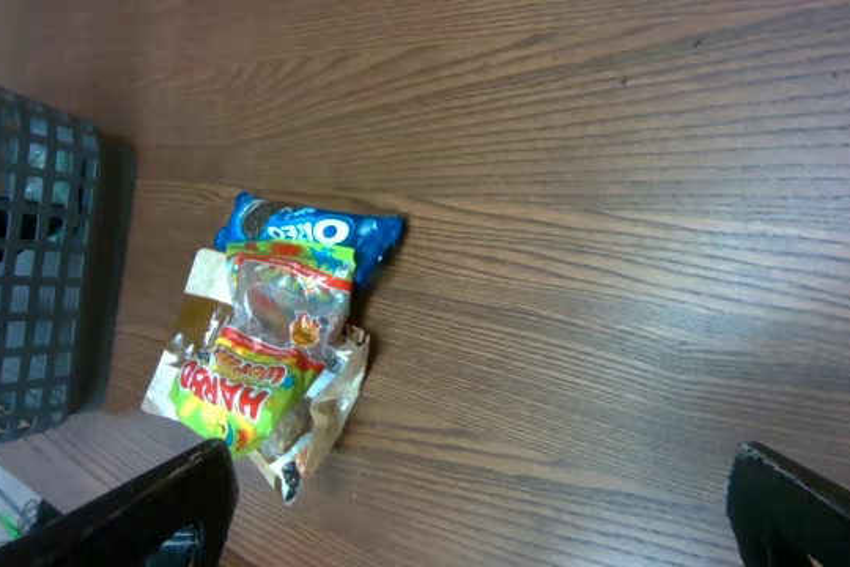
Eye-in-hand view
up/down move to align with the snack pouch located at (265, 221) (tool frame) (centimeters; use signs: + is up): -6
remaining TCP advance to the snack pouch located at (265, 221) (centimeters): 34
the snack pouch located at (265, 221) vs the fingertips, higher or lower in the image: higher
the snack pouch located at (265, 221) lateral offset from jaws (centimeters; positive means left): 18
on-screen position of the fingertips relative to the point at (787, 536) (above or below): above
